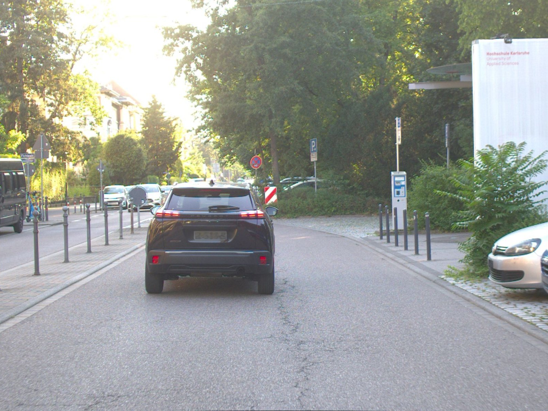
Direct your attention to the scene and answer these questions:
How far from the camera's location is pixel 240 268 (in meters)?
15.0

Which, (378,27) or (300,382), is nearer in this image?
(300,382)

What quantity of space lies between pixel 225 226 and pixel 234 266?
1.72 feet

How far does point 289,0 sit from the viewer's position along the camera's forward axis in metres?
47.7

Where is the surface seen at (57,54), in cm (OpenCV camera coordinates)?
(-1468, -1017, 7945)

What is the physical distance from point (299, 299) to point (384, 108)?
3464 centimetres

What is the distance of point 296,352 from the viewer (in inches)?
418

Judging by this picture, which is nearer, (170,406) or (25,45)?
(170,406)

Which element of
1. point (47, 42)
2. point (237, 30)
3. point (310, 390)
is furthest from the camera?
point (47, 42)

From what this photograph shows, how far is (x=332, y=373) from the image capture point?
31.1 ft

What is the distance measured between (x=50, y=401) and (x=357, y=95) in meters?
52.6

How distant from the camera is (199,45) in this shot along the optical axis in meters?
49.6

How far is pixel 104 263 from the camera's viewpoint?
69.3 feet

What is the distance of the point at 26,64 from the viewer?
78.9 m

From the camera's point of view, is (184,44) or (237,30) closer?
(237,30)

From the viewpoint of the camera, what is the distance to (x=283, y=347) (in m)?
11.0

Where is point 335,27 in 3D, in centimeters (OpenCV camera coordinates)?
(250, -724, 4798)

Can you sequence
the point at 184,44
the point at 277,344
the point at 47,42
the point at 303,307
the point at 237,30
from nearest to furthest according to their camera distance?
the point at 277,344, the point at 303,307, the point at 237,30, the point at 184,44, the point at 47,42

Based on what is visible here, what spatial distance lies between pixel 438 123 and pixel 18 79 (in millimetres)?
38945

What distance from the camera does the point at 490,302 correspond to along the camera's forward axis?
48.6 ft

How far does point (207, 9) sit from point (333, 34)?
21.2 feet

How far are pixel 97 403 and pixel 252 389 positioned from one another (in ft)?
4.26

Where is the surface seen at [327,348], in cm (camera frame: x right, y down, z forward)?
(50, 132, 1091)
